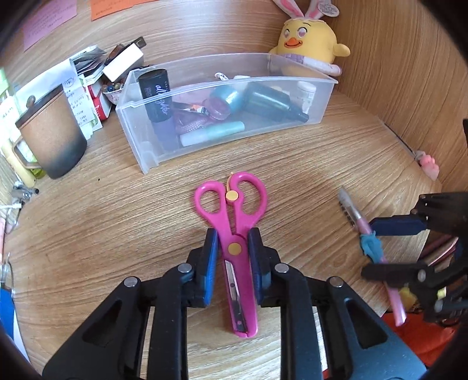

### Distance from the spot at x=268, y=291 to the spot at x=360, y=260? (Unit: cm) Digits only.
10.2

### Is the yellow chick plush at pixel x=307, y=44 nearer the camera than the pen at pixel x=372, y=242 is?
no

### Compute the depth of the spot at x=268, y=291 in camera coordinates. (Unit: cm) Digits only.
6.9

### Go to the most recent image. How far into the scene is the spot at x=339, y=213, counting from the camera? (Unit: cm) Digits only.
14.4

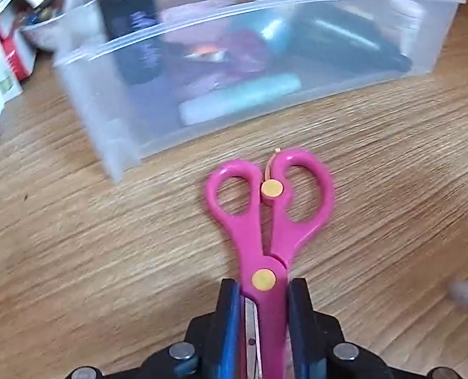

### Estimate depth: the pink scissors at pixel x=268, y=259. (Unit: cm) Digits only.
13.3

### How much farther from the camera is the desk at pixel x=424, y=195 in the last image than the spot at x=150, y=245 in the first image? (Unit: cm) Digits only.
2.5

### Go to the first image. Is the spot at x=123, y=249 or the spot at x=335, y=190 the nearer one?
spot at x=123, y=249

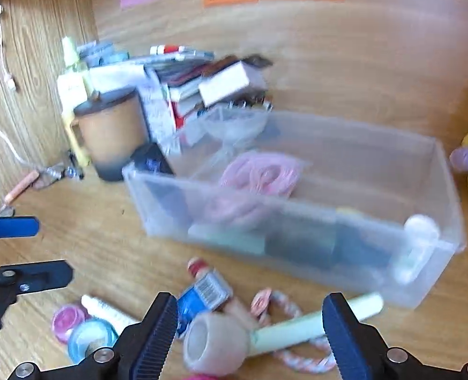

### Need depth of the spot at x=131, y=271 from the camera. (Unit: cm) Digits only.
24.0

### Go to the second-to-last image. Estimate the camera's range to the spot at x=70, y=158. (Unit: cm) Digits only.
18.7

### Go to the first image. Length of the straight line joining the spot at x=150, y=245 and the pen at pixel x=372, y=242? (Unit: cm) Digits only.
18.2

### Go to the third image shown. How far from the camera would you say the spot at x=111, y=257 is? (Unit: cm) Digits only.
25.7

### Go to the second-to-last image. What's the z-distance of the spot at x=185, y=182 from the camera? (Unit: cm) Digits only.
16.7

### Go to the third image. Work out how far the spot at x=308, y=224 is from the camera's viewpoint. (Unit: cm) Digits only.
17.5

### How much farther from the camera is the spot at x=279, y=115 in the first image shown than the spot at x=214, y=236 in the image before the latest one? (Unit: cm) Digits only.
5.1

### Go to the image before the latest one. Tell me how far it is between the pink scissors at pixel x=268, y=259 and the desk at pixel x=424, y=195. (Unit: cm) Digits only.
9.2

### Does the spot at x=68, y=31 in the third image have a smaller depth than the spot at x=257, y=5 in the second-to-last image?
no

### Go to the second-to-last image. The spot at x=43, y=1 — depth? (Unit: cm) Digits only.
22.2

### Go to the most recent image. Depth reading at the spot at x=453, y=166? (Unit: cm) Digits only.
26.6

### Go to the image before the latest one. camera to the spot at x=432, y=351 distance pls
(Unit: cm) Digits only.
10.3

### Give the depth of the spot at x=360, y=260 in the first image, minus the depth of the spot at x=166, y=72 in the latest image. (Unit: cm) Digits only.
-24.1

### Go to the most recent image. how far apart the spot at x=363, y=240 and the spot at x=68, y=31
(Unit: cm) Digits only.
59.0

